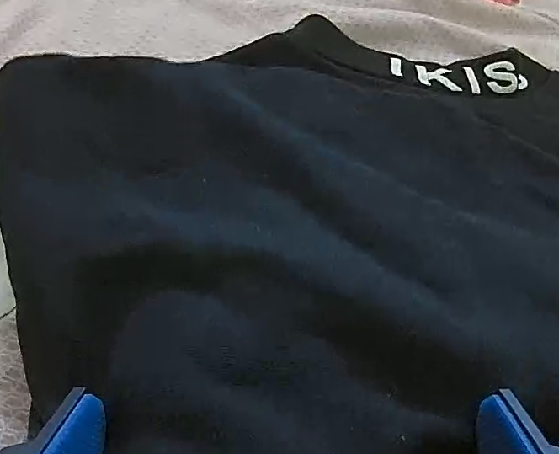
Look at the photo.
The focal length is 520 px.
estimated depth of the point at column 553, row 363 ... 11.8 cm
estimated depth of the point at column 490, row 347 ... 11.7 cm
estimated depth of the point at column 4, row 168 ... 14.4 cm
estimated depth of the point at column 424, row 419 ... 10.4 cm
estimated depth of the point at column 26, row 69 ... 16.0 cm
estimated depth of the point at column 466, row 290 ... 12.7 cm
